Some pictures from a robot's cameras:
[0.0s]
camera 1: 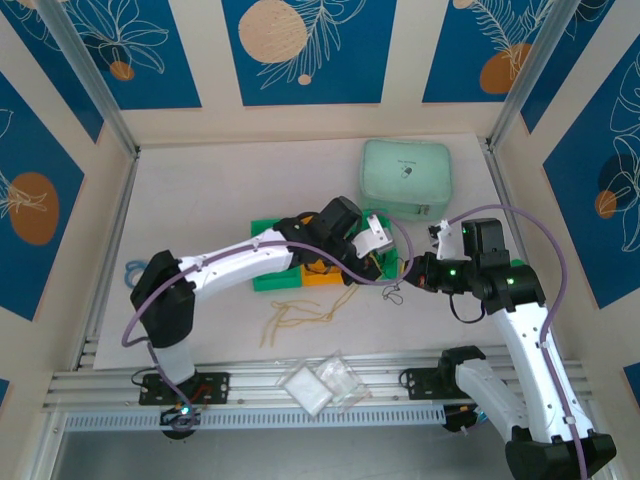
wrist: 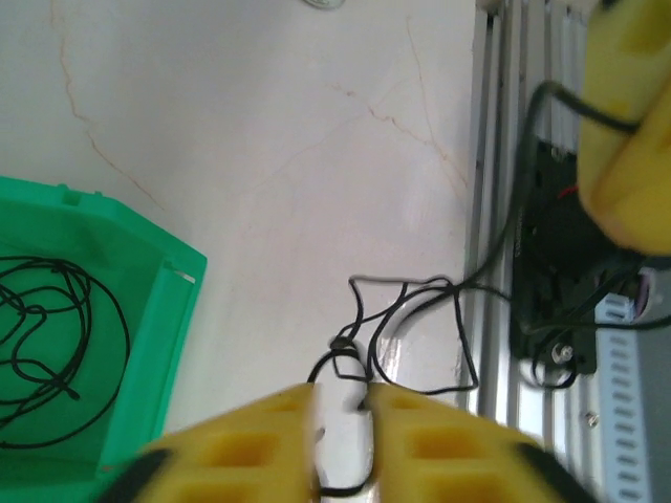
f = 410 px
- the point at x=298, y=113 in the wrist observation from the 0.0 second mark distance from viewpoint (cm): 31.1
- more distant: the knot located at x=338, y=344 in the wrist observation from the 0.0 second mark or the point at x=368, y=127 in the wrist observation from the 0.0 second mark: point at x=368, y=127 in the wrist observation from the 0.0 second mark
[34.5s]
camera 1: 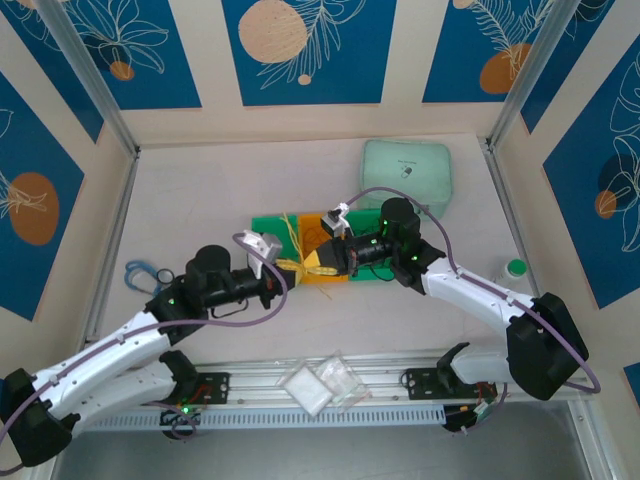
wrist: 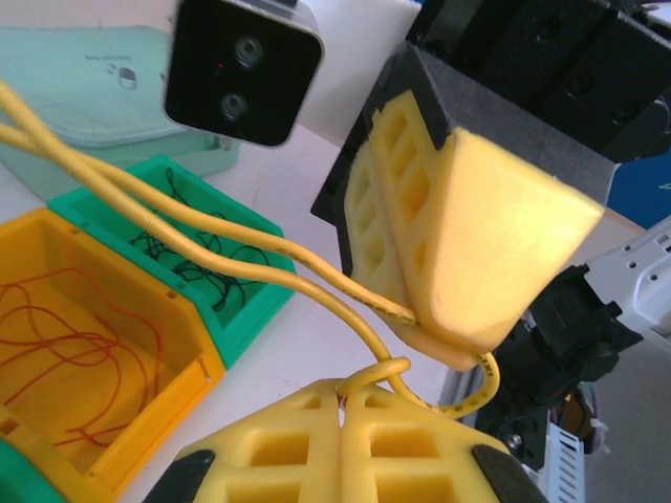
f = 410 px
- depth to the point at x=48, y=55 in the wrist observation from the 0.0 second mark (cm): 27.1
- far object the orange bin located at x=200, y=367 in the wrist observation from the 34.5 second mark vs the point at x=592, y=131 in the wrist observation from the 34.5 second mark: orange bin located at x=200, y=367 in the wrist observation from the 34.5 second mark
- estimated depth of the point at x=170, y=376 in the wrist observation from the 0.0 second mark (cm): 20.1
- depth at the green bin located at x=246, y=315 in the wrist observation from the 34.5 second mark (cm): 34.4
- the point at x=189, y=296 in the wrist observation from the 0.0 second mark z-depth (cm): 21.6
